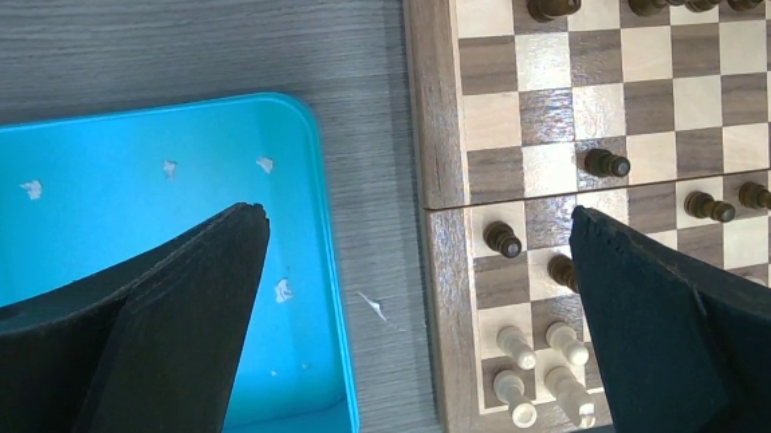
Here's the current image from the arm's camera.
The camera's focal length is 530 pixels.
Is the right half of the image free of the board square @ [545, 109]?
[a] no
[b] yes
a
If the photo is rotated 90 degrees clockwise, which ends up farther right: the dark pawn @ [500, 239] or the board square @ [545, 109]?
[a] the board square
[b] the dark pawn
a
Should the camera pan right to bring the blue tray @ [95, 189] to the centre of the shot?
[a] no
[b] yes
a
